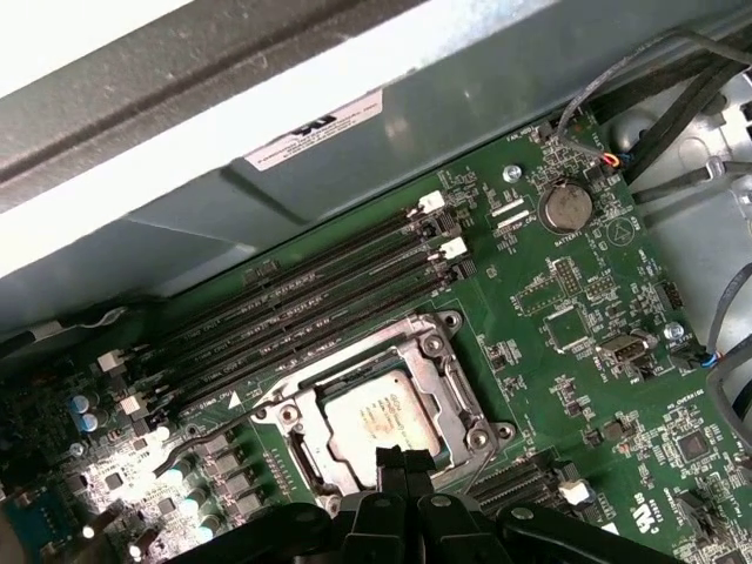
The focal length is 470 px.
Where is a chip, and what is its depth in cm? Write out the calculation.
Location: (693, 445)
Edge pixels: (680, 452), (706, 440)
Size in the image = sqrt((706 - 680)^2 + (452 - 440)^2) = 29 px
Physical size ≈ 1.3 cm
Distance from the camera = focal length * physical size / size in the image = 470 * 1.3 / 29 = 21.1 cm
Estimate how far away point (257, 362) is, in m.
0.21
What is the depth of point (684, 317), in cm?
20.8
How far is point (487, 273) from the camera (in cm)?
20.7
